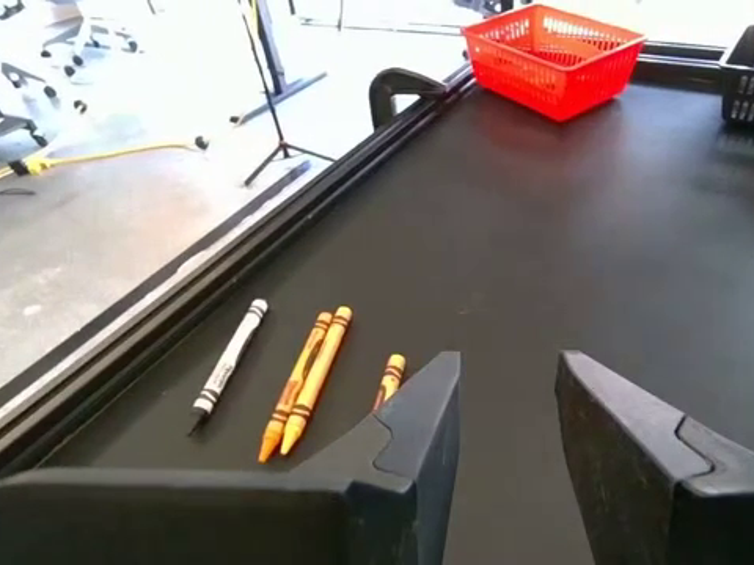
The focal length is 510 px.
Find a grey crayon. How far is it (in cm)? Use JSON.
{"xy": [225, 371], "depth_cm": 26.7}
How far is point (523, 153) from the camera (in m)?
0.435
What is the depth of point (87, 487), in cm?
3.6
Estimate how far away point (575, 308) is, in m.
0.295
